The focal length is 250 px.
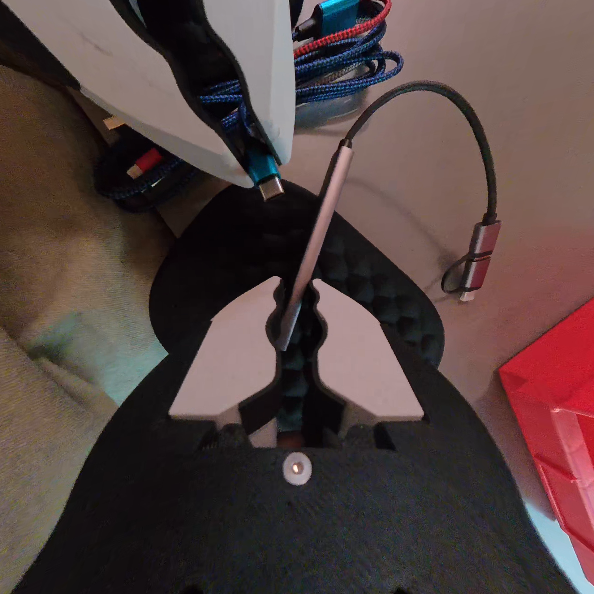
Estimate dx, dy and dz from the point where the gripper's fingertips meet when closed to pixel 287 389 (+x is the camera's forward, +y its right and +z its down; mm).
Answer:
(4, -5, 63)

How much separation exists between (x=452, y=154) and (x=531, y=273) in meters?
0.120

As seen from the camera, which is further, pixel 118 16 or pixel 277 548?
pixel 118 16

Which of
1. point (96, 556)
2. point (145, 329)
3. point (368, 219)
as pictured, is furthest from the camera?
point (368, 219)

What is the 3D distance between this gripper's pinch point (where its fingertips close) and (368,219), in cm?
7.0

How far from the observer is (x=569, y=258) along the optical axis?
0.213 metres

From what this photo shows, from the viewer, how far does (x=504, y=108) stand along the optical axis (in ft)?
0.606

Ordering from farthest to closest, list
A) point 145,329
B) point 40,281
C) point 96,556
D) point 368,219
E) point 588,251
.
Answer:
point 588,251
point 368,219
point 145,329
point 40,281
point 96,556

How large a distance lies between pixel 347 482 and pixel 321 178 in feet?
0.518

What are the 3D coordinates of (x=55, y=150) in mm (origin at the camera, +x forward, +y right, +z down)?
(119, -116, -70)

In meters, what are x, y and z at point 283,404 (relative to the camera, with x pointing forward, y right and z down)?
(0.149, -0.008, 0.064)

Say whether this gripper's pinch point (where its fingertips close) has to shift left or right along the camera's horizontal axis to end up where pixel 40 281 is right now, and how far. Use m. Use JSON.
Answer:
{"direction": "left", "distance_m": 0.115}

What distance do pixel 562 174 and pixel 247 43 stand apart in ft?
0.876

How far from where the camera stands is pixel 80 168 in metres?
0.123

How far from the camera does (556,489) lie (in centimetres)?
18.6

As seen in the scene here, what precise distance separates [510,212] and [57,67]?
264 millimetres

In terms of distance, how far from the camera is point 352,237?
15.0cm

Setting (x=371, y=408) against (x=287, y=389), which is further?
(x=287, y=389)

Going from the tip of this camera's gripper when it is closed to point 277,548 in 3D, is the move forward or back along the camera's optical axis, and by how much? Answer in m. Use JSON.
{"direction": "back", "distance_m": 0.105}

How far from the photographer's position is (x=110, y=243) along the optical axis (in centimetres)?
12.6

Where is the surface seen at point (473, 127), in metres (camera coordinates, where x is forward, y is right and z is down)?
(0.142, 0.101, -0.097)

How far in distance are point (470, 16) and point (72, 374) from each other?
13.01 inches

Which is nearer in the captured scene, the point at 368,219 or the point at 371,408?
the point at 371,408

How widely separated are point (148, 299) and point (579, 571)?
1.555ft

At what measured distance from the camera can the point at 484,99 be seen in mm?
181

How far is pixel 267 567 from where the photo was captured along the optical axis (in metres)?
0.038

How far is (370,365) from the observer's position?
7.8cm
